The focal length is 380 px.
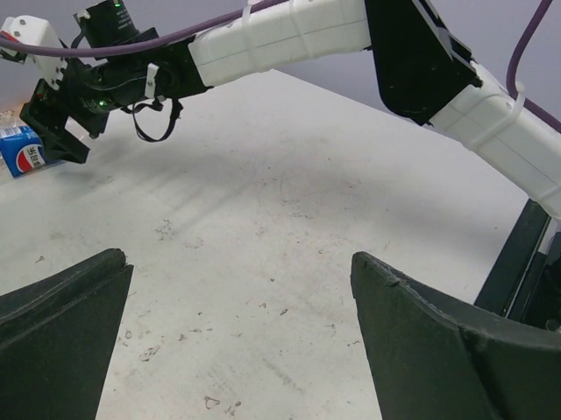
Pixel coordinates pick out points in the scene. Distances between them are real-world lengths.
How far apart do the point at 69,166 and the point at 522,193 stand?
712 mm

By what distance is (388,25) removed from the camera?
1.022 ft

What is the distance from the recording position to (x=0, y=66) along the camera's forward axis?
547mm

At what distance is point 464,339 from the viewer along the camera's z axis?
0.072 metres

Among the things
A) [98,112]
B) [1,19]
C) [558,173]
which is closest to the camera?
[558,173]

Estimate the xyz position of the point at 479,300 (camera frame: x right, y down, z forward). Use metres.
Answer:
(0.233, 0.107, 0.461)

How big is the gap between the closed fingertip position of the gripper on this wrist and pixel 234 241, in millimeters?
343

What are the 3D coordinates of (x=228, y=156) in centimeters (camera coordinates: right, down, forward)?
(-8.7, -8.9, 62.4)

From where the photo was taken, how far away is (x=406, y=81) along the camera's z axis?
337 millimetres

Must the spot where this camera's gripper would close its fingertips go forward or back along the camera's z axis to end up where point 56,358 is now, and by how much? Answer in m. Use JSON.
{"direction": "back", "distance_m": 0.058}

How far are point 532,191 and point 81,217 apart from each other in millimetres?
526

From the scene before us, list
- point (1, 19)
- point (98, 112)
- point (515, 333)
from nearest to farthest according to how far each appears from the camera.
point (515, 333) → point (98, 112) → point (1, 19)

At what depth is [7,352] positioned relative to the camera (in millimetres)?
72

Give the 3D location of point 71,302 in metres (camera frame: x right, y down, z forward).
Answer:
(-0.057, 0.025, 0.098)

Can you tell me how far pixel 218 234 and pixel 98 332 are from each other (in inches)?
14.97

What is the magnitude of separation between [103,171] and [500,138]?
0.515 metres

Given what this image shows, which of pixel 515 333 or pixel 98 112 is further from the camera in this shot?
pixel 98 112

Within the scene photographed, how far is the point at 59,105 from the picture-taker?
0.450 m

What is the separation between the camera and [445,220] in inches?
22.10

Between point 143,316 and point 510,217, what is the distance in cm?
52.9

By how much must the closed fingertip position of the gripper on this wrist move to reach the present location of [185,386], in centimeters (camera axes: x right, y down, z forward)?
(-7.3, 14.8, 20.0)

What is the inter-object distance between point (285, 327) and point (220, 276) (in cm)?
9.7

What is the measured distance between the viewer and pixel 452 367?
7.4 cm

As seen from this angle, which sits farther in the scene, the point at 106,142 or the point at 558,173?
the point at 106,142

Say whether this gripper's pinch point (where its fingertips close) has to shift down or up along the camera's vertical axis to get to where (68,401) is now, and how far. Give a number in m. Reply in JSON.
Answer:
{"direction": "down", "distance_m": 0.033}

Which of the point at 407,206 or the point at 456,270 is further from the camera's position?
the point at 407,206

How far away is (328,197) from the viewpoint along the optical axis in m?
0.570
